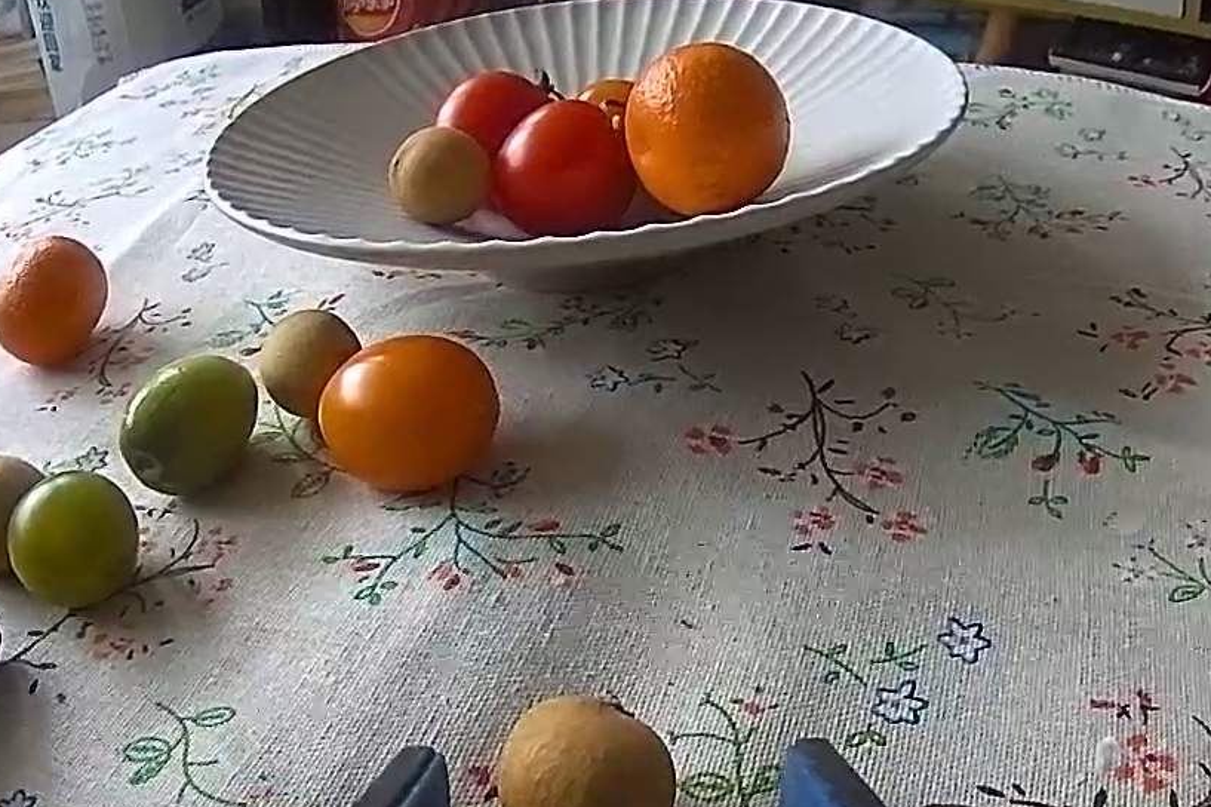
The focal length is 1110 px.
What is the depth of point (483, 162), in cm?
27.6
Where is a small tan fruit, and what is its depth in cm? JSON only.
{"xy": [584, 770], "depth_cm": 14.5}
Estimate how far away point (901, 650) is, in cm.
18.1
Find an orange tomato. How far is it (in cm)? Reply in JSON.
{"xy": [411, 410], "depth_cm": 20.9}
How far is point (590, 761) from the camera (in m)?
0.146
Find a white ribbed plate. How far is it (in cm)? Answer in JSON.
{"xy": [872, 94], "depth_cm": 29.5}
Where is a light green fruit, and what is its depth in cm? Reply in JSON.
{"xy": [188, 423], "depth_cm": 21.9}
